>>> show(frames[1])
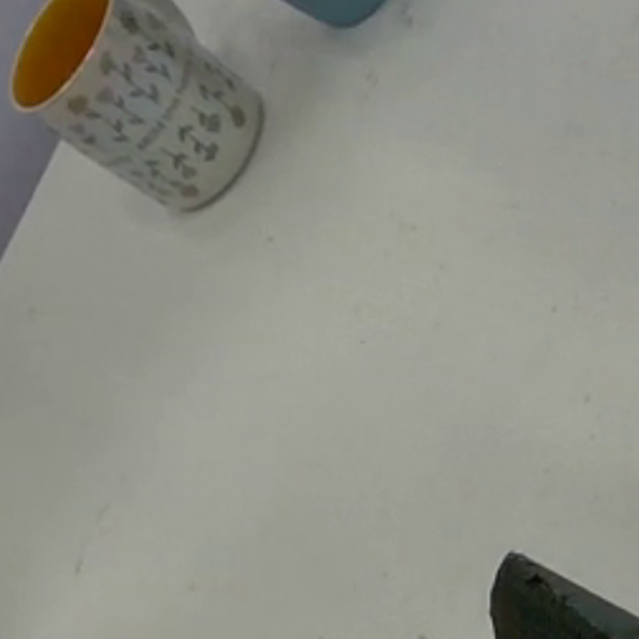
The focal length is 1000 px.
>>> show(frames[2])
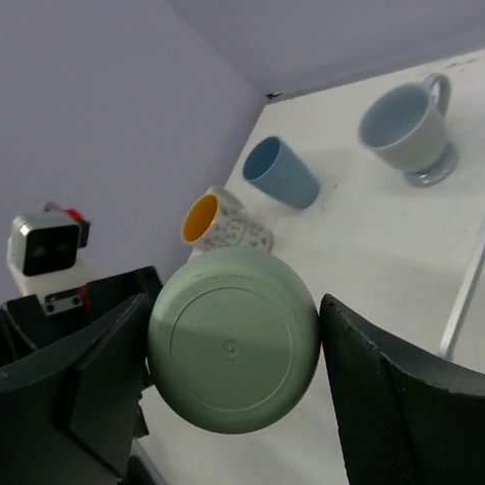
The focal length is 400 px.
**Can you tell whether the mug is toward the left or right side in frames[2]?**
right

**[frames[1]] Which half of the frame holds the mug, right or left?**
left

